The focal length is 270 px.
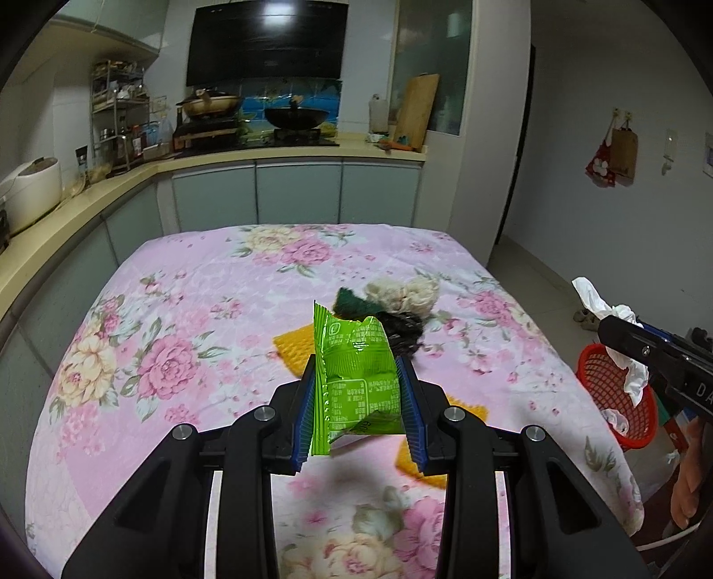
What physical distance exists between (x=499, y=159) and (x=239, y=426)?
1.232 metres

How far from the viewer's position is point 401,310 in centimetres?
30.4

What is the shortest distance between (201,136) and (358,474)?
4.097 feet

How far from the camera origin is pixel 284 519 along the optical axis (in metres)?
0.139

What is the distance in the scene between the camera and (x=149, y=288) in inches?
12.19

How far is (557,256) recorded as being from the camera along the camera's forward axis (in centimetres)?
180.7

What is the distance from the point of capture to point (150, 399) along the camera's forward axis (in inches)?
7.62

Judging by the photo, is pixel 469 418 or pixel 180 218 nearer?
pixel 469 418

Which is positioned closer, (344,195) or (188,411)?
(188,411)

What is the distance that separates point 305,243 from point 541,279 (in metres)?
2.146

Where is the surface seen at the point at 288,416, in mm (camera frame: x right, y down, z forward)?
(-20, 36, 75)

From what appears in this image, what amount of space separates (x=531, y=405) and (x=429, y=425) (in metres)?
0.234

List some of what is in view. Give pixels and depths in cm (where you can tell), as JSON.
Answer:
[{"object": "yellow foam net", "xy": [294, 348]}, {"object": "green wrapper", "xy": [357, 365], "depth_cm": 10.0}, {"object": "red basket", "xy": [602, 379]}]

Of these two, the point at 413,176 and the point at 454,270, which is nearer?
the point at 454,270

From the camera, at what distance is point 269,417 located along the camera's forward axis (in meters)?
0.071

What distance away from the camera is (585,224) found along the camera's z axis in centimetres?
148.0

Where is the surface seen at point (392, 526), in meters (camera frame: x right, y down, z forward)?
(0.026, 0.161, 0.140)

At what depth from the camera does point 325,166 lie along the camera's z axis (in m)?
1.042
